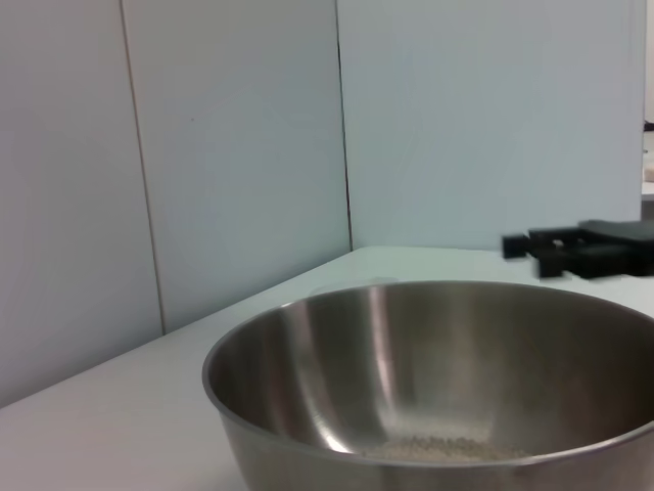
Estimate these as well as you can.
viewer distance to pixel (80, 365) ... 55.5 cm
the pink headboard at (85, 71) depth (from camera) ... not found
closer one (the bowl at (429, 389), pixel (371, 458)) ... pixel (371, 458)
